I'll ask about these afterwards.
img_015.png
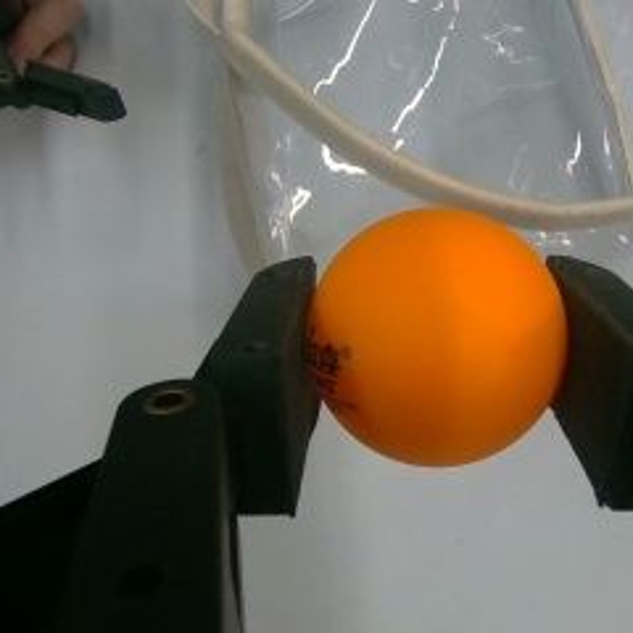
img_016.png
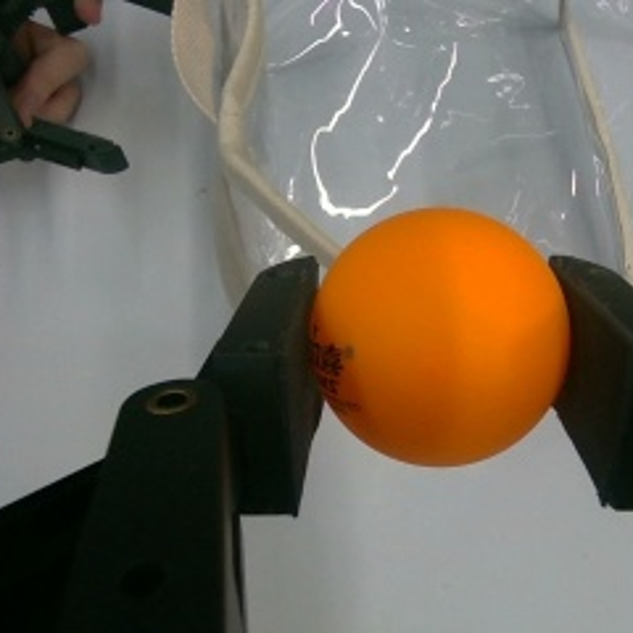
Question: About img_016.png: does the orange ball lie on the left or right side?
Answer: right

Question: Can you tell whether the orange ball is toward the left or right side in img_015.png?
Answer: right

